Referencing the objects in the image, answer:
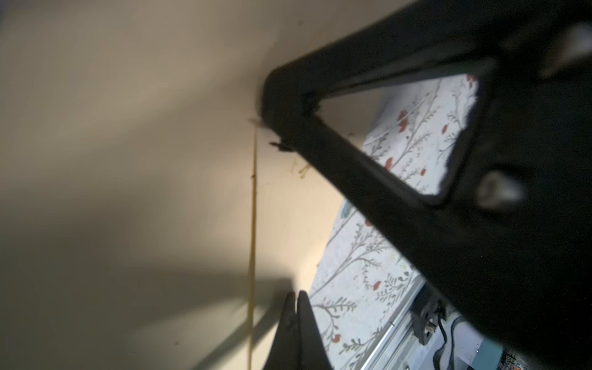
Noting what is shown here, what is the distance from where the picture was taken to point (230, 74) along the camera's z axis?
2.44 inches

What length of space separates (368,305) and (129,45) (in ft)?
0.586

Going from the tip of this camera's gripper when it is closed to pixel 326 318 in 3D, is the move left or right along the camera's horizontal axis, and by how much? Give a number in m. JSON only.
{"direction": "right", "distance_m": 0.019}

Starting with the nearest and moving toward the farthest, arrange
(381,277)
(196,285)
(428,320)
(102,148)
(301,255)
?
1. (102,148)
2. (196,285)
3. (301,255)
4. (381,277)
5. (428,320)

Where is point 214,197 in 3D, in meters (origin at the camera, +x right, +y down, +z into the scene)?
(-0.027, 0.004, 0.068)

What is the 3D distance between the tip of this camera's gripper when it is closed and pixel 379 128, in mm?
95

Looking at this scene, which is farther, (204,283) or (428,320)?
(428,320)

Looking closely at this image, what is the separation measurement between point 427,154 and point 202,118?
0.505 ft

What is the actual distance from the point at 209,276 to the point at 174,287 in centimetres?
1.1

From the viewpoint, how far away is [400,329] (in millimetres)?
199

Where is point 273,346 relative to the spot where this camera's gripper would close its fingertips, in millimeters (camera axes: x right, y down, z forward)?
(-6, -3, -29)

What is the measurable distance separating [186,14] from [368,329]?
19.8 centimetres

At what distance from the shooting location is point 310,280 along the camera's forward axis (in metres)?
0.108

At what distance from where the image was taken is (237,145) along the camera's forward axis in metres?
0.069

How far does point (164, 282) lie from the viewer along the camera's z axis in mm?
65

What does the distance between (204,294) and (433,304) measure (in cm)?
22.7

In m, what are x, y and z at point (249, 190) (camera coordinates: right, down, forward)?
(-0.017, 0.002, 0.076)

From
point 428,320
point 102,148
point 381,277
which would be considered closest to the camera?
point 102,148

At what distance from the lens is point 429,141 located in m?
0.149

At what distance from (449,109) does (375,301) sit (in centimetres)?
14.7

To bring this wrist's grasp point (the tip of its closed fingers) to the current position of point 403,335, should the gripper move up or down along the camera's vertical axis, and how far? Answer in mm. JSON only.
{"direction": "down", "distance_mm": 89}

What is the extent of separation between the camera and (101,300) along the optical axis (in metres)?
0.056

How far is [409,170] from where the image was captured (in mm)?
143

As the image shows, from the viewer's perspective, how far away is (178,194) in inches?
2.41

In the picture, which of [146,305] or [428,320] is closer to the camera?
[146,305]

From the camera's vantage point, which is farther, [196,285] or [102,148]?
[196,285]

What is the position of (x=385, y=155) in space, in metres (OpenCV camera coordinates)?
(0.053, -0.016, 0.123)
